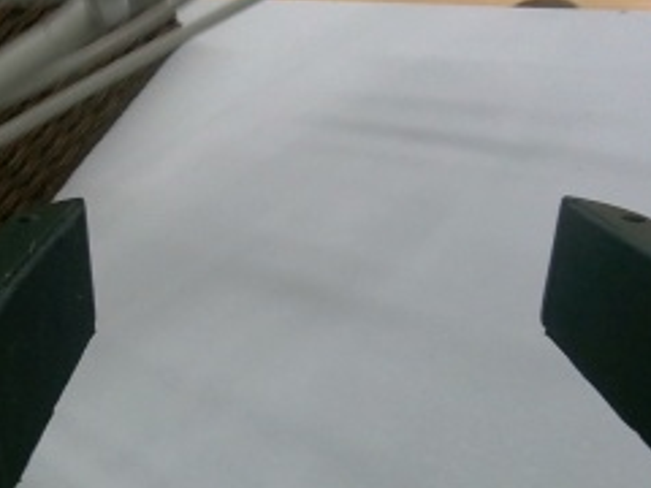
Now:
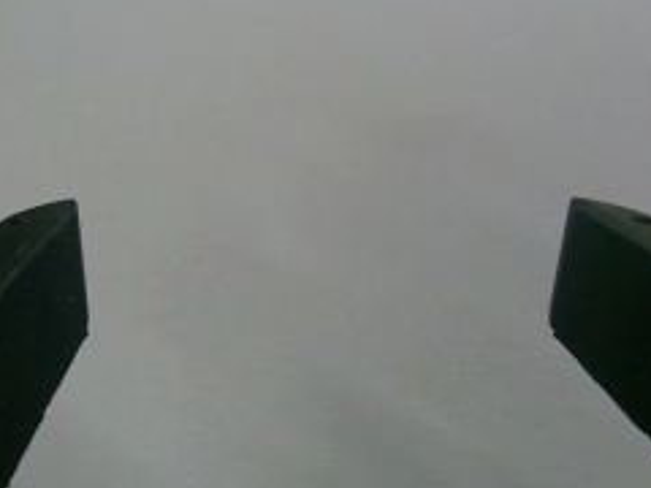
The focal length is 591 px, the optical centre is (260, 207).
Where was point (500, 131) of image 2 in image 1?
hidden
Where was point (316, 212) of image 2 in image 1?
[410, 399]
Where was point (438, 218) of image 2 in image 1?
[508, 397]
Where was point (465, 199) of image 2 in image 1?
[527, 377]
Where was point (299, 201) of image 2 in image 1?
[396, 391]
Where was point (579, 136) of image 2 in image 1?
hidden
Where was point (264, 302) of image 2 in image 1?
[383, 482]
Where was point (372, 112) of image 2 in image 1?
[440, 304]
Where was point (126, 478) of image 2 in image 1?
out of view
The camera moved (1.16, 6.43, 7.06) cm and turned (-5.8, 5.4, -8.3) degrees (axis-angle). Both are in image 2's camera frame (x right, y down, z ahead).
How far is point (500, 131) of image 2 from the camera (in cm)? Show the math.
Same point in image 1: hidden, so can't triangulate
Depth by eye ≈ 21.2 cm
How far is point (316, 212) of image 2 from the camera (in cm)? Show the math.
Same point in image 1: (410, 399)
Lens distortion: small
With the camera's turn undone = (410, 399) rotated by (5.8, -5.4, 8.3) degrees = (325, 347)
Parallax in y = 347 - 212 = 135 px
Pixels from centre = 347 - 207 = 140 px
Depth = (focal length * move down - pixels from centre * move ahead) / parallax = (591 * 6.43 - 140 * 7.06) / 135 = (3800.13 - 988.4) / 135 = 2811.73 / 135 = 20.8 cm
